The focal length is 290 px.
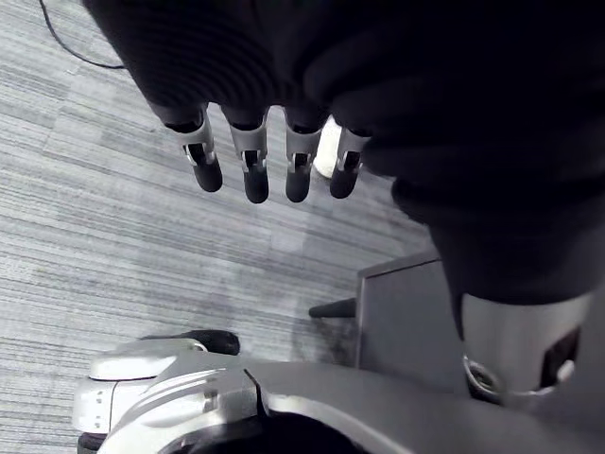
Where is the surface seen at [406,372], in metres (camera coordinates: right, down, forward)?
(0.105, 0.151, 0.320)

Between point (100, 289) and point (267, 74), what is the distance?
62.2 cm

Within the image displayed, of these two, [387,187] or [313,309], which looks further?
[387,187]

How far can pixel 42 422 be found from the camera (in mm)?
464

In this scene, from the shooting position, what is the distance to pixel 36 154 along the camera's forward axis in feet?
1.746

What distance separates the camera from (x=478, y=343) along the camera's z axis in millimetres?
65

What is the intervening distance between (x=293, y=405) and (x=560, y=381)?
6.4cm

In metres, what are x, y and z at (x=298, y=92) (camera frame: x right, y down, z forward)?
(-0.004, -0.036, 0.072)

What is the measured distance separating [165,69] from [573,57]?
0.074 metres

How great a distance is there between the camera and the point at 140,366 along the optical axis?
24.6cm

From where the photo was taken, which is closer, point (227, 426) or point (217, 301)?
point (227, 426)

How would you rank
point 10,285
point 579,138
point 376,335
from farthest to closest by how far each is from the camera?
1. point 10,285
2. point 376,335
3. point 579,138

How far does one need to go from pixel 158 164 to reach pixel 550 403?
70.8cm

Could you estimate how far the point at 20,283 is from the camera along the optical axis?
48.7 cm

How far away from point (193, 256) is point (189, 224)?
0.071 m

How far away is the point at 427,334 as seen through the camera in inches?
12.07

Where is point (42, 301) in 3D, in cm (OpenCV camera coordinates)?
(-47.3, 11.2, 49.6)

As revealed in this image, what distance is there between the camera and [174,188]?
0.624 metres

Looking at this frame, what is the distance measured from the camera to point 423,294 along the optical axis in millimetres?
325

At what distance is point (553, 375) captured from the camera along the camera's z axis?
62 millimetres

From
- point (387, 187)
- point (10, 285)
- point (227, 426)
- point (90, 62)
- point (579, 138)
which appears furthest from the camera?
point (387, 187)

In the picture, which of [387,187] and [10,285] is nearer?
[10,285]

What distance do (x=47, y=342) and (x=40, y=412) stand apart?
112 mm
